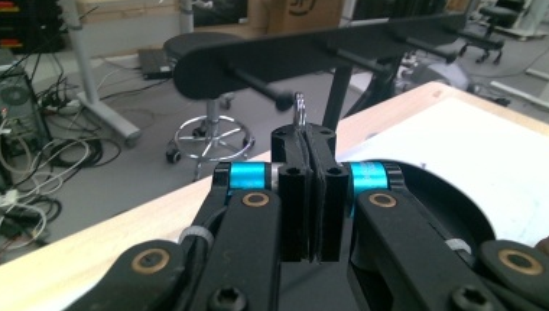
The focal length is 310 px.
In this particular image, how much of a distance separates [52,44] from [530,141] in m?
2.50

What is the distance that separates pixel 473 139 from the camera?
489 mm

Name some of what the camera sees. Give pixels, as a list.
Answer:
- small metal ring (299, 109)
- black crossbar (314, 51)
- short peg (260, 90)

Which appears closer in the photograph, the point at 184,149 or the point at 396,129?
the point at 396,129

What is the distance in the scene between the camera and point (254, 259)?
5.6cm

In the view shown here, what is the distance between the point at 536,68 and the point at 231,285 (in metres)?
4.04

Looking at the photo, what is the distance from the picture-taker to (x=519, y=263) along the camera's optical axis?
56mm

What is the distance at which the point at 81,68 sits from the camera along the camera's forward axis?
1390 mm

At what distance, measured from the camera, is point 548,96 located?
2.31 m

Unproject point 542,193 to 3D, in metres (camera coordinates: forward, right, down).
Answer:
(0.398, 0.341, 0.048)

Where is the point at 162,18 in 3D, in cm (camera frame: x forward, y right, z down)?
(155.6, -56.4, -69.2)

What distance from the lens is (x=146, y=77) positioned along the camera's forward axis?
1.92 metres

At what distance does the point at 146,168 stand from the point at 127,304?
1371mm

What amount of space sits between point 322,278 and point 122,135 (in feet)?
4.46

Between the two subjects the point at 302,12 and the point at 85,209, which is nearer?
the point at 85,209

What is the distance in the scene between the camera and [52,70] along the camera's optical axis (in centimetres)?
181.9

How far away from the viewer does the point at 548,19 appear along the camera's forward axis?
4.04 m

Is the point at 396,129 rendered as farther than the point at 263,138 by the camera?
No
